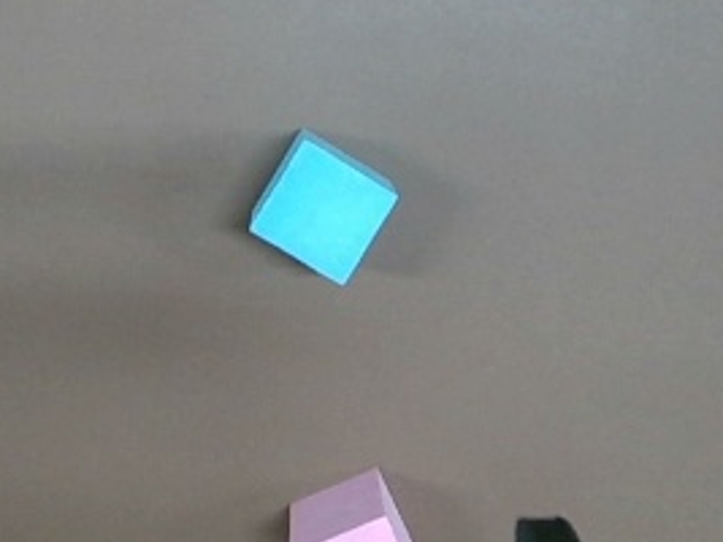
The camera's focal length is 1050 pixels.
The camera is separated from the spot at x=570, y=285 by 64.7 centimetres.
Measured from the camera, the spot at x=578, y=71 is 61.7 centimetres away.
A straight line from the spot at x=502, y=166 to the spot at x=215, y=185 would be 17.0 centimetres long.
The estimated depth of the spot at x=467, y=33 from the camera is 60.7 centimetres.
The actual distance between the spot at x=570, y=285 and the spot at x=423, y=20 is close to 18.2 centimetres.
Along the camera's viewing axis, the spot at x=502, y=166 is 62.7 centimetres out.
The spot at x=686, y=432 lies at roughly 67.4 centimetres from the camera.
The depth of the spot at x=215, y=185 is 61.8 centimetres.
